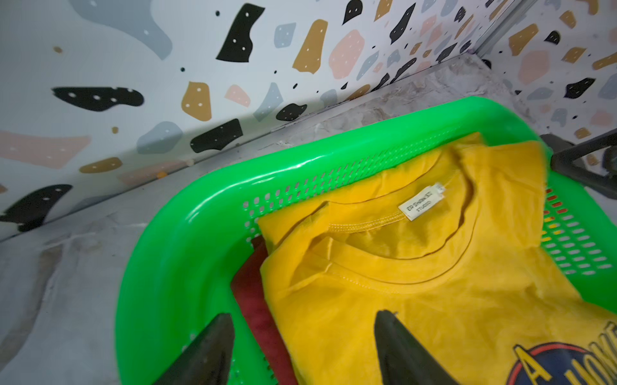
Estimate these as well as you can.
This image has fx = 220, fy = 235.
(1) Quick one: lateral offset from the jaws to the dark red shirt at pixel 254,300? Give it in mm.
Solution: 35 to the left
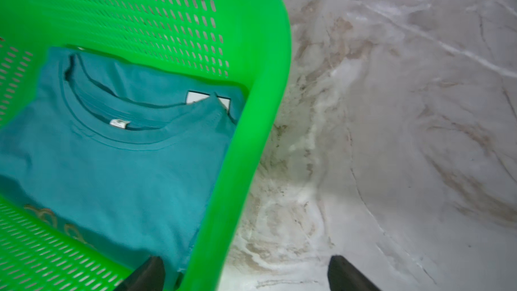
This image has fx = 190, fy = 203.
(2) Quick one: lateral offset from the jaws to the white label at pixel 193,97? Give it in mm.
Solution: 56 to the left
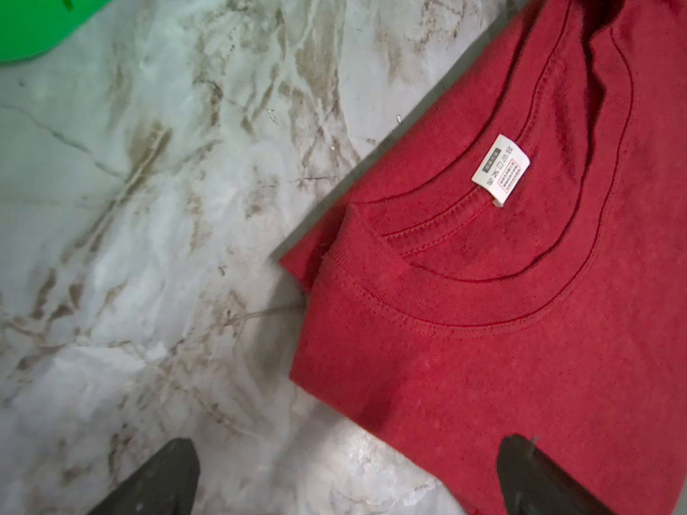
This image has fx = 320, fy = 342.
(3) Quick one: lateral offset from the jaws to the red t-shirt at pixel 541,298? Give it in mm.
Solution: 91 to the right
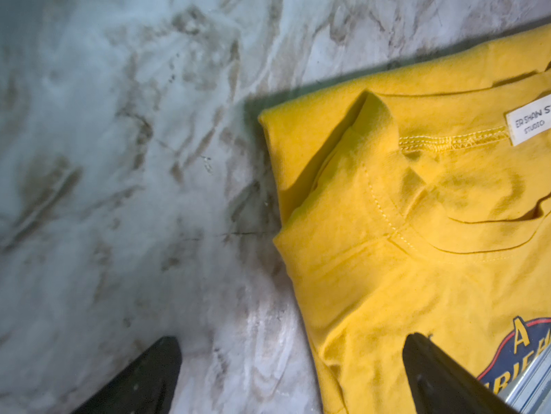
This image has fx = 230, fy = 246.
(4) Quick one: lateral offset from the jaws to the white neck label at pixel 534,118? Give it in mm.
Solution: 150 to the right
